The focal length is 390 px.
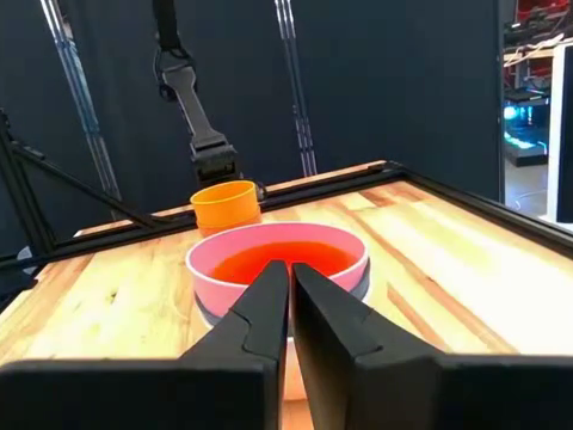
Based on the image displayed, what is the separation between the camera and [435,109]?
1.389 metres

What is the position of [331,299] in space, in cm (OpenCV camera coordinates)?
(0.9, 1.7, 8.1)

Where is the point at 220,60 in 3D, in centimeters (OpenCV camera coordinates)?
(-21.7, -50.3, 124.3)

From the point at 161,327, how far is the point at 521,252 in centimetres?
42.8

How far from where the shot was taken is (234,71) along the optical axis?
49.55 inches

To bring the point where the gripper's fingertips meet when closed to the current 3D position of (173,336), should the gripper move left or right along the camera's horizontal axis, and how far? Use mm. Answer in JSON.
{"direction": "left", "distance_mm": 128}

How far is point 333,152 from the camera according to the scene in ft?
4.529

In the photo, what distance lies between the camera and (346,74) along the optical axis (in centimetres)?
131.2

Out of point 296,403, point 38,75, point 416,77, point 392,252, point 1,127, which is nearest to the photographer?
point 296,403

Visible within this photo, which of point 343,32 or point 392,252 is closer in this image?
point 392,252

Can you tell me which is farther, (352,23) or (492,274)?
(352,23)

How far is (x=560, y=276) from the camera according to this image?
41.4 centimetres

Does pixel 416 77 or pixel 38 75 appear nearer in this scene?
pixel 38 75

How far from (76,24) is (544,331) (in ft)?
4.204

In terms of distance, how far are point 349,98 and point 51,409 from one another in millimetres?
1385

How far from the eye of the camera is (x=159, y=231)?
2.477 ft

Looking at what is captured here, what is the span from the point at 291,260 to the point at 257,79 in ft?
3.390

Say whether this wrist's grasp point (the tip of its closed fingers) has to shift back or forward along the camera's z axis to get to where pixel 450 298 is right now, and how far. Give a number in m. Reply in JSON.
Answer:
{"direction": "forward", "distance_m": 0.302}

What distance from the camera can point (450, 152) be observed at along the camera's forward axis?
4.740 feet

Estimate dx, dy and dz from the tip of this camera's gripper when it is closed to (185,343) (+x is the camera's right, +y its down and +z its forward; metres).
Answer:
(-0.110, 0.119, 0.298)

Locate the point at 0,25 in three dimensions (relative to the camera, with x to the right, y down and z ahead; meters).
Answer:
(-0.830, -0.551, 1.044)

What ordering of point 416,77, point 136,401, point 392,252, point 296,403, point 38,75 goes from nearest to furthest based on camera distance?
point 136,401 < point 296,403 < point 392,252 < point 38,75 < point 416,77

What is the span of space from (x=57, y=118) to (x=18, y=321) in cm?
83.2

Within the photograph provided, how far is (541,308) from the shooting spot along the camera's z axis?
1.228ft

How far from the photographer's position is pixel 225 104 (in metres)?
1.283

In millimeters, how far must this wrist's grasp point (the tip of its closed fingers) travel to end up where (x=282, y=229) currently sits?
278

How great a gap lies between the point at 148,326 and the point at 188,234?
0.995ft
